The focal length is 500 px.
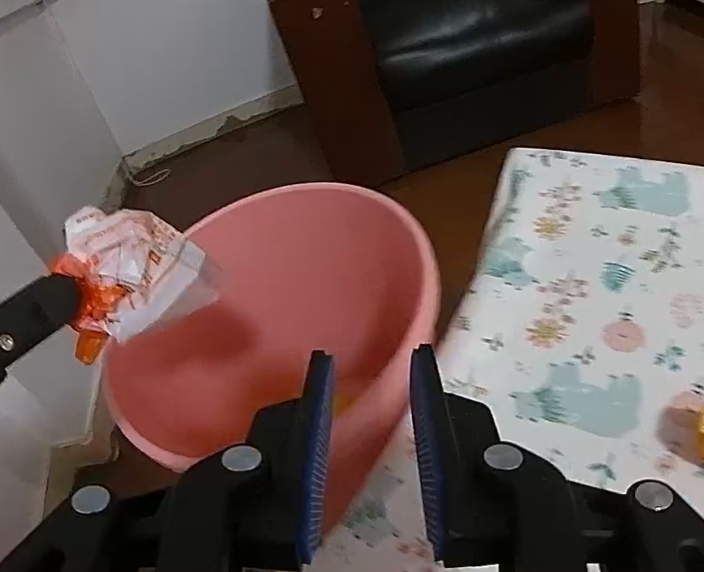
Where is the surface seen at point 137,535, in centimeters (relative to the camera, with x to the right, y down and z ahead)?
(-3.5, 4.2, 6.9)

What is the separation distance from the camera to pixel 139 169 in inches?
73.43

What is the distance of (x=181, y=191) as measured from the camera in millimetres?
1615

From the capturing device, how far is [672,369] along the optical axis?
0.22 m

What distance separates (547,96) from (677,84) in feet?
1.69

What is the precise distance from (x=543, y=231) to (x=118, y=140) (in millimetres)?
1909

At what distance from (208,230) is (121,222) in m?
0.21

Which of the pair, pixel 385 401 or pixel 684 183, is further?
pixel 684 183

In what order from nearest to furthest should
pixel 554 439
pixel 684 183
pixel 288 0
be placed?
pixel 554 439
pixel 684 183
pixel 288 0

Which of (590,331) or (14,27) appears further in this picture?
(14,27)

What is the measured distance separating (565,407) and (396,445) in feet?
0.29

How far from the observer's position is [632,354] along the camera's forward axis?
0.24 meters

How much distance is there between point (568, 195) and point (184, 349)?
309 mm

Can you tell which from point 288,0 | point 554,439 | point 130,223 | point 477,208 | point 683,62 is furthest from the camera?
point 683,62

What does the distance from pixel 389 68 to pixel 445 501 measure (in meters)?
1.08

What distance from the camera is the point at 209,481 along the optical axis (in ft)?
0.25

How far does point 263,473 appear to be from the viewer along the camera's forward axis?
0.08m

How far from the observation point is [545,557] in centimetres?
5.6

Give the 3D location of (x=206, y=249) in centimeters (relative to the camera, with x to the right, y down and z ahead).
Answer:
(-11.5, -2.7, 38.3)

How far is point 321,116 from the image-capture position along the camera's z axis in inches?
43.11

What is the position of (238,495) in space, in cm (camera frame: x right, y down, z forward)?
(-1.8, 3.4, 7.5)

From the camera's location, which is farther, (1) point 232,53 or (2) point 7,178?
(1) point 232,53

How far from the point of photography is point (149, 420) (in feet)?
0.96
